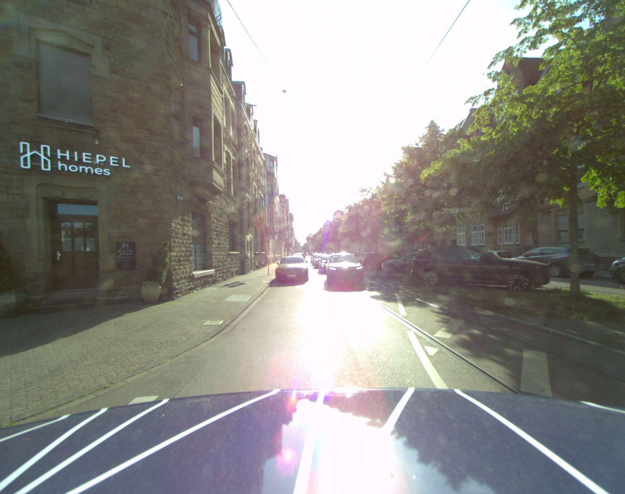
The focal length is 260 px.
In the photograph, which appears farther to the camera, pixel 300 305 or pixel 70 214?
pixel 70 214

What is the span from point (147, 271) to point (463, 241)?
99.7ft

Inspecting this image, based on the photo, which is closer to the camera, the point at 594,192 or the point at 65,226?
the point at 594,192

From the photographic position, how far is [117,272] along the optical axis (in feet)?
25.6

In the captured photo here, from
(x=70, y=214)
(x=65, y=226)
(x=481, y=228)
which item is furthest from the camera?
(x=481, y=228)

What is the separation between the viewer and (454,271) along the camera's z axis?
9.76 metres

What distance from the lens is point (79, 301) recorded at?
7638mm

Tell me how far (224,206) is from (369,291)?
910 cm

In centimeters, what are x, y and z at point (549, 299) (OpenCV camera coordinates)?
(687, 151, 722)

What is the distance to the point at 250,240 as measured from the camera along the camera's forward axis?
20526 millimetres

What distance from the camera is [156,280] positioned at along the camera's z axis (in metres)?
7.84

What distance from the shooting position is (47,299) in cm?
735

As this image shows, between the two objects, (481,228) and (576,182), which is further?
(481,228)

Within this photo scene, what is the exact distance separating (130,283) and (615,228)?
23.5m

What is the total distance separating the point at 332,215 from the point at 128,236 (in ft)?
139

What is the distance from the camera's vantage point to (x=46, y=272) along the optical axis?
749 centimetres

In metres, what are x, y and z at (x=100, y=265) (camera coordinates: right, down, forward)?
(-5.99, 0.55, 7.67)

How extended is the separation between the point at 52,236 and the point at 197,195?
168 inches

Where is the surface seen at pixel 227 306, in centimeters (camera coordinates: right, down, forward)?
(-272, 192, 845)

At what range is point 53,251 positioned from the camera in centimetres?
772

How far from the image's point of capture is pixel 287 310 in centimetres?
773

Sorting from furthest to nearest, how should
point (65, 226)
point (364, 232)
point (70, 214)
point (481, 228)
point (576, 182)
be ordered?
1. point (481, 228)
2. point (364, 232)
3. point (70, 214)
4. point (65, 226)
5. point (576, 182)

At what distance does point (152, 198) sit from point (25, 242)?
10.0 feet
